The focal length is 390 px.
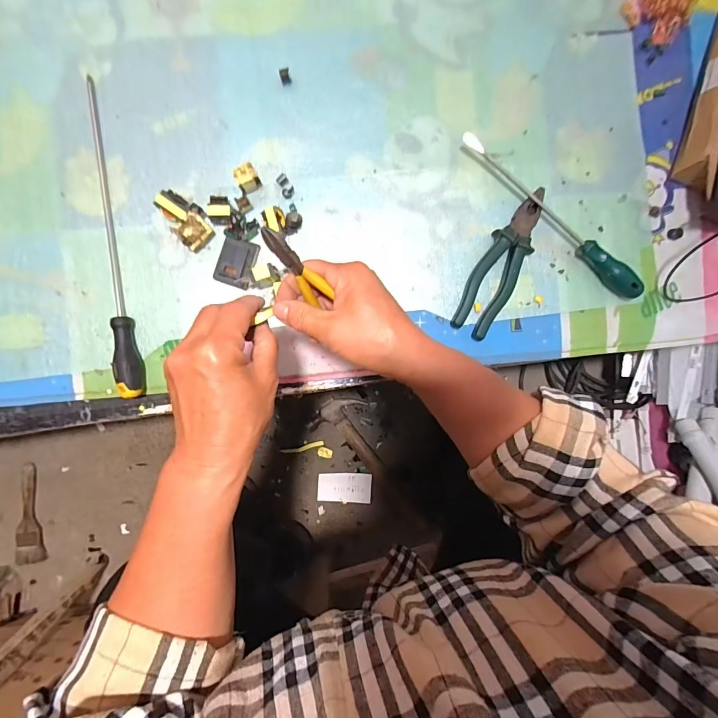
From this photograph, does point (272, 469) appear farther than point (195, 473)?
Yes

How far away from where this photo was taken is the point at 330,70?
1.580 feet

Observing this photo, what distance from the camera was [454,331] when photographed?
19.17 inches

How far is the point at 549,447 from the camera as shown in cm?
27.2

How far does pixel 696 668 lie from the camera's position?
0.532 ft

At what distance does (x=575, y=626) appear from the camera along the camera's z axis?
22.3cm

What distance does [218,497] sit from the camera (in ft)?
0.869

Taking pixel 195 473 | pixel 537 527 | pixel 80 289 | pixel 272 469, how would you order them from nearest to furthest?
pixel 195 473
pixel 537 527
pixel 80 289
pixel 272 469

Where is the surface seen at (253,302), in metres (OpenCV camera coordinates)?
(-0.081, -0.044, 0.297)

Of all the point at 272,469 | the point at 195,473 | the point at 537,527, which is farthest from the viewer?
the point at 272,469

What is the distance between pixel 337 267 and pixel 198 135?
1.096 feet

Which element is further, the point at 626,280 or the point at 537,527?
the point at 626,280

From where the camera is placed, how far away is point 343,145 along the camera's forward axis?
48.2 centimetres

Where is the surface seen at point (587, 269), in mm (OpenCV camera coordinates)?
(293, -114, 495)

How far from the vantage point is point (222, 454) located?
0.867 feet

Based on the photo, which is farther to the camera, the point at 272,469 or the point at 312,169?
the point at 272,469

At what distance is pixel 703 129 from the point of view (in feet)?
1.530

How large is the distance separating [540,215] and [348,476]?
22.37 inches

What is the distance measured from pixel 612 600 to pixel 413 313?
0.336 meters

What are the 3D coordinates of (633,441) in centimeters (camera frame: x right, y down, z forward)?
(55.6, 16.7, 78.1)

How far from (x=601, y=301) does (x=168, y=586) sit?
553 mm

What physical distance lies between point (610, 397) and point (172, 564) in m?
0.799

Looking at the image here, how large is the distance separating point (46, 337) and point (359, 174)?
0.435 m
